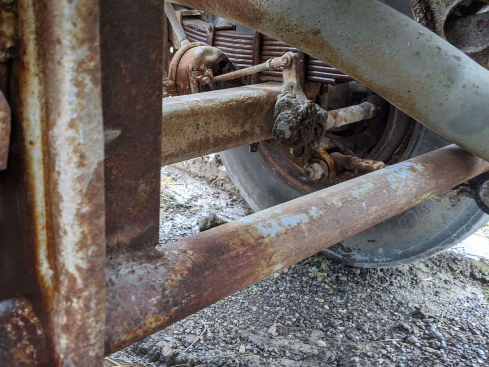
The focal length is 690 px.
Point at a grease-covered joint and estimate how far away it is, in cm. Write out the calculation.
Position in the image: (297, 110)
Edge pixels: (288, 52), (303, 145)
Size in the image = sqrt((303 - 288)^2 + (145 - 52)^2) = 94 px
True size ≈ 23.0 cm
Depth = focal length * true size / size in the image = 690 * 23.0 / 94 = 168.8 cm
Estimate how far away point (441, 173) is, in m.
1.493
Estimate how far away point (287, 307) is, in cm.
204.2
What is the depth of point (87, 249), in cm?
89.1
